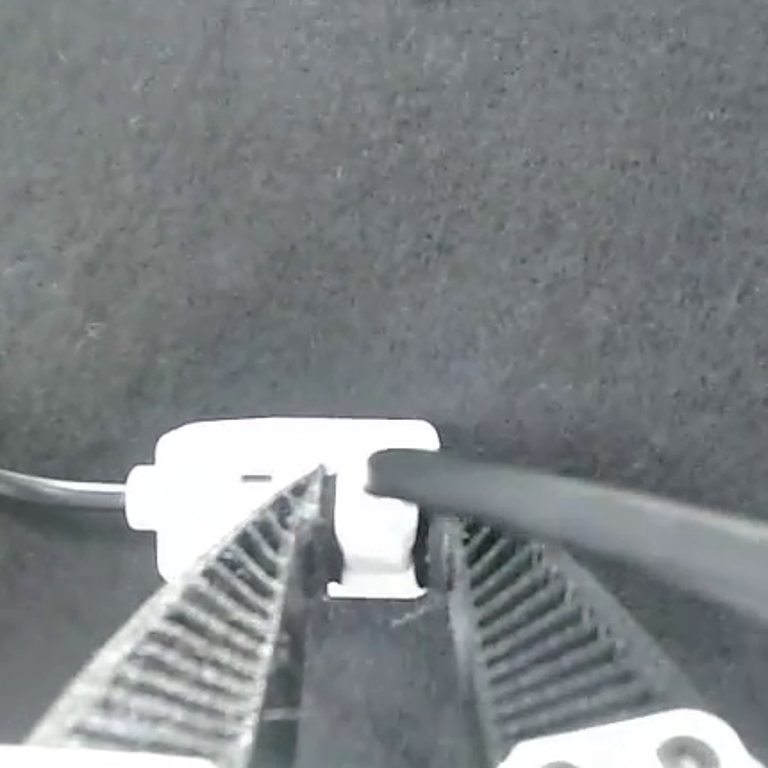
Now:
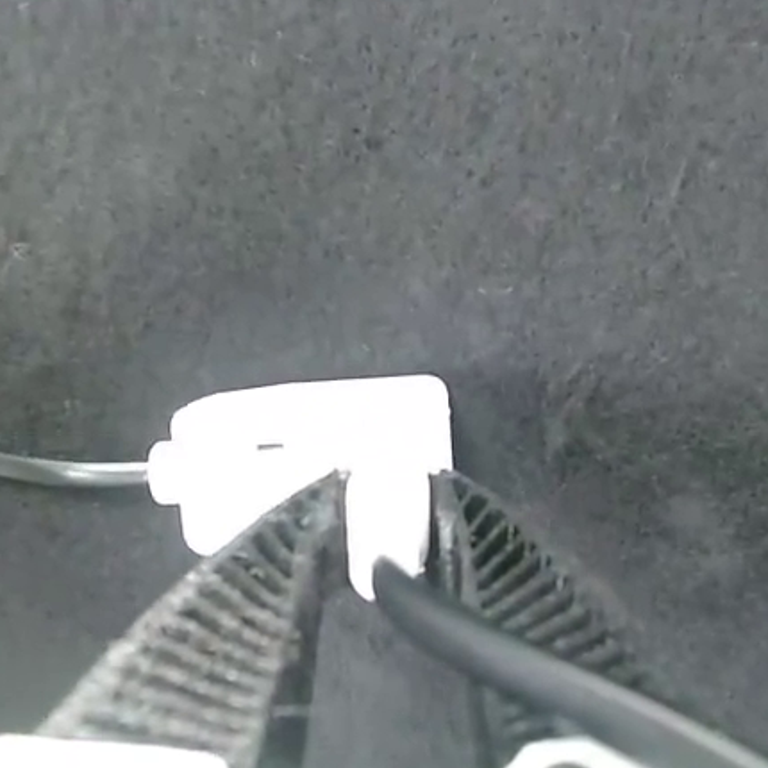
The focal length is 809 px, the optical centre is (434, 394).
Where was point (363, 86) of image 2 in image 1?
[439, 198]
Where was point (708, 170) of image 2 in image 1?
[763, 287]
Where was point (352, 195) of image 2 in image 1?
[421, 293]
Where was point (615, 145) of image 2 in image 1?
[674, 260]
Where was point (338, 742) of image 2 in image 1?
out of view
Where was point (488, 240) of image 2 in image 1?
[550, 340]
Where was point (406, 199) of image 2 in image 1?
[472, 299]
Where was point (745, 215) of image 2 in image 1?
out of view
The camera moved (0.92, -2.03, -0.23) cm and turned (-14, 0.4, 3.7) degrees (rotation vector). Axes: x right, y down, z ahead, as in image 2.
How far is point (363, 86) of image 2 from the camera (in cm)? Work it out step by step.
Same point in image 1: (439, 198)
Lens distortion: small
With the camera's turn undone = (439, 198) rotated by (14, -0.4, -3.7) degrees = (413, -29)
Disparity in y = -29 - 86 = -115 px
Pixels from centre = -29 - 394 = -423 px
Depth = (focal length * move down - pixels from centre * move ahead) / disparity = (809 * (-2.03) - (-423) * (-0.23)) / (-115) = (-1642.27 - 97.29) / (-115) = -1739.56 / (-115) = 15.1 cm
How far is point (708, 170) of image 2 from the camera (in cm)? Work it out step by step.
Same point in image 1: (763, 287)
Lens distortion: small
With the camera's turn undone = (763, 287) rotated by (14, -0.4, -3.7) degrees = (764, 52)
Disparity in y = 52 - 170 = -118 px
Pixels from centre = 52 - 394 = -342 px
Depth = (focal length * move down - pixels from centre * move ahead) / disparity = (809 * (-2.03) - (-342) * (-0.23)) / (-118) = (-1642.27 - 78.66) / (-118) = -1720.93 / (-118) = 14.6 cm
